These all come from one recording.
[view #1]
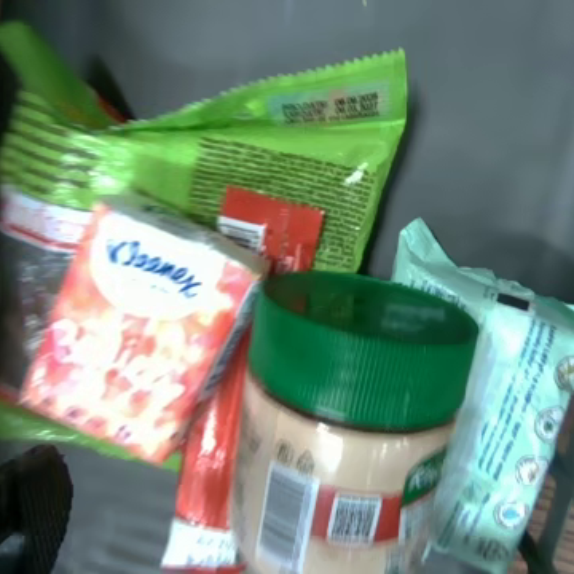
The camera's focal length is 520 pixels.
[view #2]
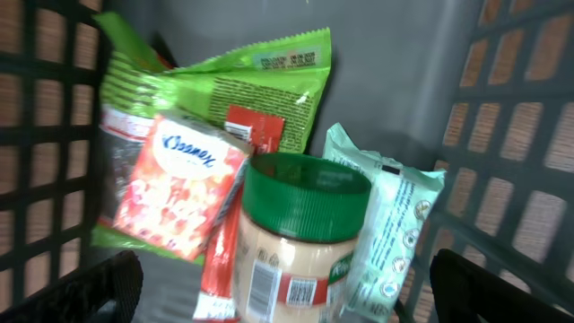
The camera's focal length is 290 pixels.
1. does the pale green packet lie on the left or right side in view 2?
right
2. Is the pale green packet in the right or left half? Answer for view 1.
right
